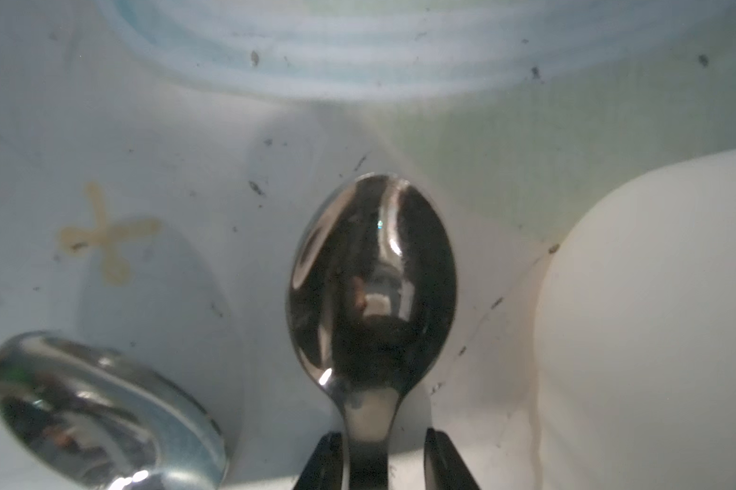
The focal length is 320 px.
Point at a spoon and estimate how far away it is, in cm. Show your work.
Pixel: (372, 284)
Opposite edges: (287, 315), (431, 364)
Size in the image = sqrt((431 - 287)^2 + (364 - 315)^2) = 152 px
Physical size: about 4.1 cm
Distance from the camera = focal length * physical size / size in the image = 320 * 4.1 / 152 = 8.6 cm
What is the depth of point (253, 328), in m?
0.087
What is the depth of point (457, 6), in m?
0.079
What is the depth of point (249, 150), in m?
0.080
